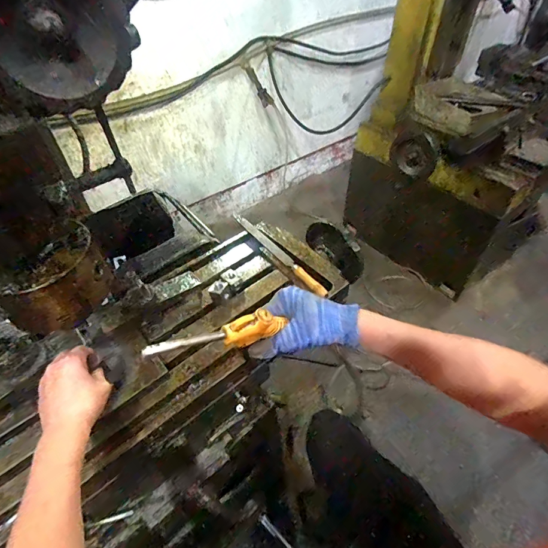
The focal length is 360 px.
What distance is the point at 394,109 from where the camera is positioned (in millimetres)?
1565

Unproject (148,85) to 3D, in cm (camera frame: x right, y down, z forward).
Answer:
(-51.4, -77.4, 146.5)

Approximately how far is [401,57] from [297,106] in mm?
754

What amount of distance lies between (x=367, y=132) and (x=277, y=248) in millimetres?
1301

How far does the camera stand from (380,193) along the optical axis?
177.7 cm

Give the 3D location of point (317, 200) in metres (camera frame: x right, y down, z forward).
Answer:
(0.294, -0.500, 2.421)

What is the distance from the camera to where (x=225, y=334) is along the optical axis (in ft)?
1.08

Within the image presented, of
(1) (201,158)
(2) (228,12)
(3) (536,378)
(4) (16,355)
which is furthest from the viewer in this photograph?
(1) (201,158)

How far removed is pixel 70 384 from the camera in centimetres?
39.2

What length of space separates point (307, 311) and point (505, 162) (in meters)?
1.28

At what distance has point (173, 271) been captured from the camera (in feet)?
2.17

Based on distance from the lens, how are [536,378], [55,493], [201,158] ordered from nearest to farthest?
[55,493], [536,378], [201,158]

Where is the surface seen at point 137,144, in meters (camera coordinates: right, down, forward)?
(-0.609, -0.579, 1.599)

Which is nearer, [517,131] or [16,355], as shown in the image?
[16,355]

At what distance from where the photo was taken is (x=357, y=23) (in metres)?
1.90

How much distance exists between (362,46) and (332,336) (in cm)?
216.3

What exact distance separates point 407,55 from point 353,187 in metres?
0.63

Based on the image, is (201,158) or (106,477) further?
(201,158)

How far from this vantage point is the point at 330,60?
2.00 metres

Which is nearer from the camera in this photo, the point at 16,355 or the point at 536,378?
the point at 536,378

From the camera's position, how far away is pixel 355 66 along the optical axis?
6.906ft

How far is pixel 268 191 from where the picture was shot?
2.28 m

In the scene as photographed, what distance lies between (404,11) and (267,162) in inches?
38.89
